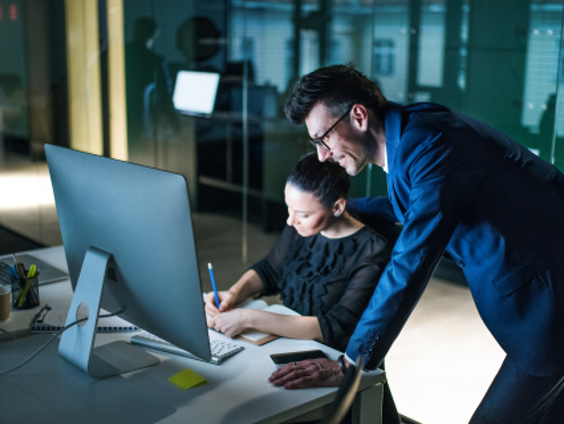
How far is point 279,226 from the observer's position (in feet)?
19.0

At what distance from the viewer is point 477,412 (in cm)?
194

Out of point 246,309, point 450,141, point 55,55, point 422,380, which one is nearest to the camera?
point 450,141

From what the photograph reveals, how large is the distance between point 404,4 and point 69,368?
2961 millimetres

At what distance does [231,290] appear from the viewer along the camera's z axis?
7.83ft

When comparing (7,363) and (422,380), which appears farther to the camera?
(422,380)

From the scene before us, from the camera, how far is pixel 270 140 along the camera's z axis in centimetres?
573

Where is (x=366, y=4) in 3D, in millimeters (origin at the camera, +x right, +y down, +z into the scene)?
(522, -1272, 4482)

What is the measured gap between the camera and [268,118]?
18.7 ft

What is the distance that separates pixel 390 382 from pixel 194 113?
303 cm

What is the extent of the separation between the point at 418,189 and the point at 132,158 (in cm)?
413

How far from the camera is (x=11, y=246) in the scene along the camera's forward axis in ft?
18.1

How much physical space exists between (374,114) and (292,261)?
30.0 inches

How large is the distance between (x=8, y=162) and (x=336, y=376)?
4429 millimetres

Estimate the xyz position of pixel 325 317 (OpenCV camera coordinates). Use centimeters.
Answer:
(13, 31, 217)

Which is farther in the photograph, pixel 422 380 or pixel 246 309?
pixel 422 380

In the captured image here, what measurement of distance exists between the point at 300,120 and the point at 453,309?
88.1 inches

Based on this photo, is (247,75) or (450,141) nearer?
(450,141)

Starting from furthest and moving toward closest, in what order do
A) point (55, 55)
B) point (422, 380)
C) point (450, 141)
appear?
point (55, 55) → point (422, 380) → point (450, 141)

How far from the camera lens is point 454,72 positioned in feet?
12.2

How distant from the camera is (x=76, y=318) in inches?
72.7

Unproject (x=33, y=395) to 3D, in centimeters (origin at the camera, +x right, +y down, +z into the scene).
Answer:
(-58, 43, 169)

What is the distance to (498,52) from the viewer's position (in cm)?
345
